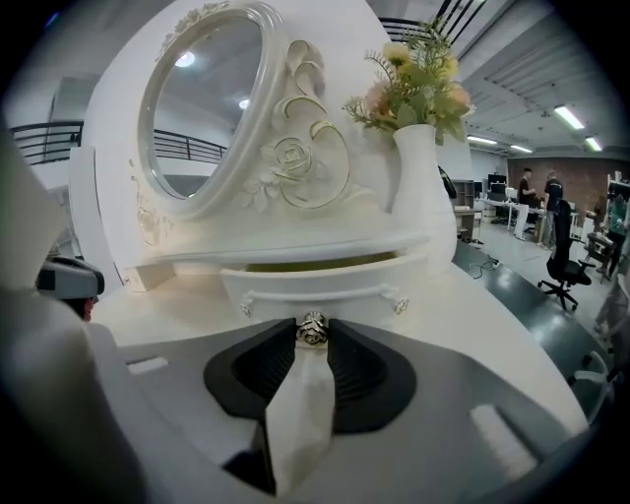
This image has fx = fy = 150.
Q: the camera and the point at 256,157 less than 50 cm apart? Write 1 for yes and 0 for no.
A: 1
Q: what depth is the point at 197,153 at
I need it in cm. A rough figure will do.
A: 289 cm
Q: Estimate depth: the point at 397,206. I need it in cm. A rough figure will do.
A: 20 cm
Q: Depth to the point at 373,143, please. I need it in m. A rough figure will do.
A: 0.19 m
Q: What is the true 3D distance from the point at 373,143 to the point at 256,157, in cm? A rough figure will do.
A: 19 cm
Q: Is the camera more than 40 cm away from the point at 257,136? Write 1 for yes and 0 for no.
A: 0
